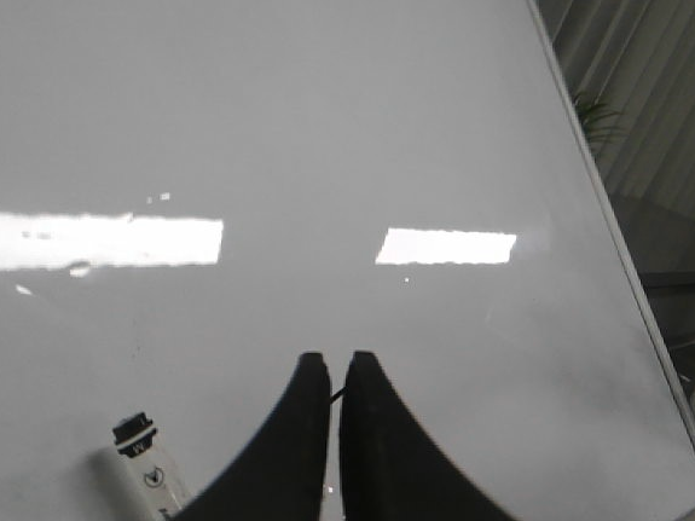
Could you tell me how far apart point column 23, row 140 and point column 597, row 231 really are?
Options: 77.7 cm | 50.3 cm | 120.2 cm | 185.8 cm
50.3 cm
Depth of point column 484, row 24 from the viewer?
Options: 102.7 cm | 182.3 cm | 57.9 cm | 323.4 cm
57.9 cm
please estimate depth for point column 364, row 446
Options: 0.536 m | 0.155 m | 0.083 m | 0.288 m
0.083 m
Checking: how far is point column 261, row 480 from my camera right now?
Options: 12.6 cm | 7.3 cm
7.3 cm
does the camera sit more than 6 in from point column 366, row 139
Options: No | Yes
Yes
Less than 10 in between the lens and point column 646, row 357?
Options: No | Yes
No
